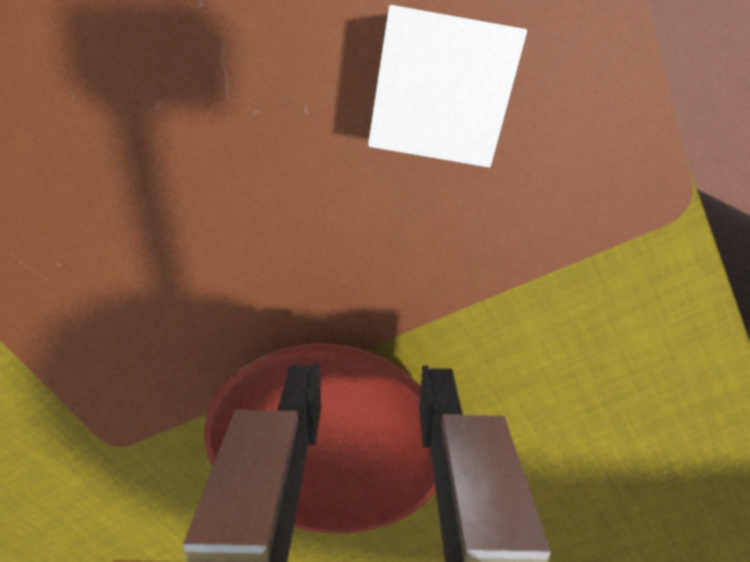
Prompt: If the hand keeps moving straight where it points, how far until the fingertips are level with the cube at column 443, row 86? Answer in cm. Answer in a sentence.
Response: Only counting the approach direction, the cube at column 443, row 86 is forward of the fingertip plane by 0.8 cm.

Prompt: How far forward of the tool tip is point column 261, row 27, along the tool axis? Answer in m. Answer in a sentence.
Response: The approach depth from the fingertips to point column 261, row 27 is about 0.049 m.

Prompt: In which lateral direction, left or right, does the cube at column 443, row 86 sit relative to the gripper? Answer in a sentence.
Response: In this image, the cube at column 443, row 86 sits on the gripper's right.

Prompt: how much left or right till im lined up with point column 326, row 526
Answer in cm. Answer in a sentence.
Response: Measured left/right from the fingertips, point column 326, row 526 sits 2.4 cm left.

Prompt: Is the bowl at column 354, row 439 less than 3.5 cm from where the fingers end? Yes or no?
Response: No

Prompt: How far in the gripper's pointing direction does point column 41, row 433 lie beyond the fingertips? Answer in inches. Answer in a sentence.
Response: The forward distance from the fingertips along the gripper's axis to point column 41, row 433 is 2.2 in.

